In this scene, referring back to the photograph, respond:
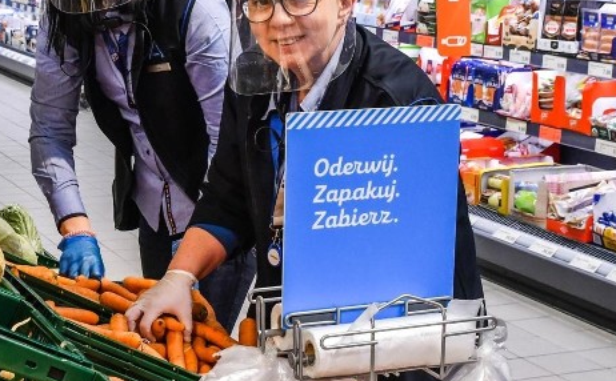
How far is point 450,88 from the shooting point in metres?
6.72

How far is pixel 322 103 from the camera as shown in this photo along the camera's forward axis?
7.23 ft

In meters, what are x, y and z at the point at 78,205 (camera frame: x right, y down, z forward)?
(-0.60, 0.04, 3.20)

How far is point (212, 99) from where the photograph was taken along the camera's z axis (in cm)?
309

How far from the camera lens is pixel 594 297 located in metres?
5.26

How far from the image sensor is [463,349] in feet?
5.54

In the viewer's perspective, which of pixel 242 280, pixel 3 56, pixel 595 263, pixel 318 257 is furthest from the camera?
pixel 3 56

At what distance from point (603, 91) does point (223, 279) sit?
2959mm

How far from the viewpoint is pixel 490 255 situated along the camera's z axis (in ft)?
19.4

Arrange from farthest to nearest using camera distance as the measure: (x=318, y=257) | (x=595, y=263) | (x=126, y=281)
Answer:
(x=595, y=263) > (x=126, y=281) > (x=318, y=257)

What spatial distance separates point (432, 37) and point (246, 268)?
3771 millimetres

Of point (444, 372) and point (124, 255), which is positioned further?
point (124, 255)

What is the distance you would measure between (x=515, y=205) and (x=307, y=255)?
4554mm

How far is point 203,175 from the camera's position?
3234 mm

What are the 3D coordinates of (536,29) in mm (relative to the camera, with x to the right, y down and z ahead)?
(1101, -776, 6044)

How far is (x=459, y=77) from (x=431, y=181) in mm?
4961

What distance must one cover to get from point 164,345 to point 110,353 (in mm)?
302

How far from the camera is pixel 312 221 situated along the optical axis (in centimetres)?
161

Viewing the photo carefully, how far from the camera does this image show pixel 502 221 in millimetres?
6059

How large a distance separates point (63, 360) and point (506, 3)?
5.16 m

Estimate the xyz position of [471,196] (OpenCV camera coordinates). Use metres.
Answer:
(0.82, 0.03, 6.29)

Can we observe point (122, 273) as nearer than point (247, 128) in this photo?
No

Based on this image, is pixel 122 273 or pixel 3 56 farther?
pixel 3 56
